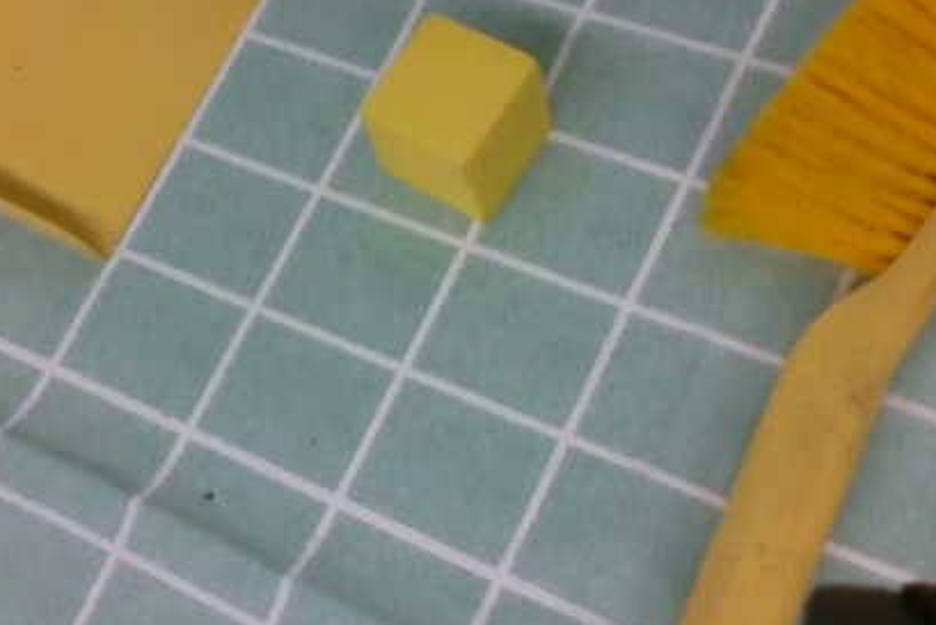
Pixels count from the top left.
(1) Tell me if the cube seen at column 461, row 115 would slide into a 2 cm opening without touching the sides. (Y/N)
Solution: N
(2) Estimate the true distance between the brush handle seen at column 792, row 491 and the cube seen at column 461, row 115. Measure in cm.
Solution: 12.1
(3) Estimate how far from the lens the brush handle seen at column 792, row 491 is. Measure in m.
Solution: 0.315
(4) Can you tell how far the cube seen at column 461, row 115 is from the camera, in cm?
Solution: 35.0
